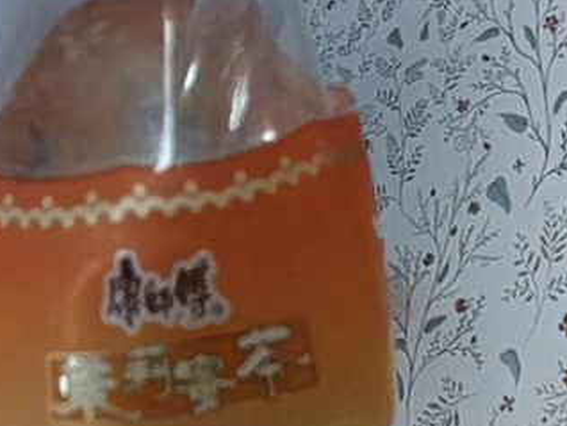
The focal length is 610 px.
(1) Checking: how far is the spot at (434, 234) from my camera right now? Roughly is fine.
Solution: 50 centimetres
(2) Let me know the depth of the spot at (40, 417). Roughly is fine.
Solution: 5 centimetres
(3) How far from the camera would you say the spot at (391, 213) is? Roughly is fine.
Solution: 54 centimetres
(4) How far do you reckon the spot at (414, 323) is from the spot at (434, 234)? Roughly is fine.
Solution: 7 centimetres
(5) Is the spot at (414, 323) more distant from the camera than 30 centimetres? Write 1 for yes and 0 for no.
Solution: 1
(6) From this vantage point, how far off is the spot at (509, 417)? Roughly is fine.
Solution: 39 centimetres
